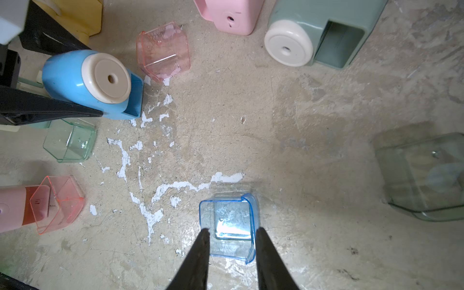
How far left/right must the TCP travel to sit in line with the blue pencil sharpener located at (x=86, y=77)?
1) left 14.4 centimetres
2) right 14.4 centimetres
1)
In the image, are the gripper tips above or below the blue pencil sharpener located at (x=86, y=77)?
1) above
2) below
2)
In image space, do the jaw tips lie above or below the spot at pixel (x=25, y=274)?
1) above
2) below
1)
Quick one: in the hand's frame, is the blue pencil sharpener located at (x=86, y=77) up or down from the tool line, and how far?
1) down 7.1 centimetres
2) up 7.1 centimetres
2)
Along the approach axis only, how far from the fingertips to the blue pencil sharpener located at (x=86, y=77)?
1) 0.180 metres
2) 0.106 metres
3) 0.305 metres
2)
